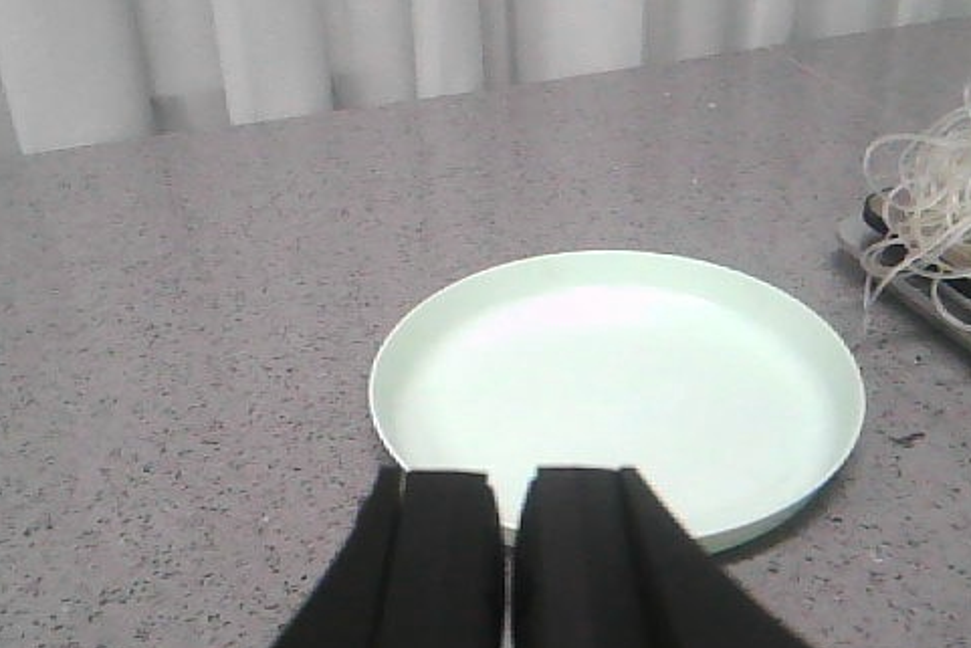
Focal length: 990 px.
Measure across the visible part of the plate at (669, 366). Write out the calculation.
True size: about 17.8 cm
Edge pixels: (370, 385), (862, 410)
Size in pixels = sqrt((862 - 370)^2 + (410 - 385)^2) = 493 px
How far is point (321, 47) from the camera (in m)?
0.680
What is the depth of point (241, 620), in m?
0.306
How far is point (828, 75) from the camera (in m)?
0.707
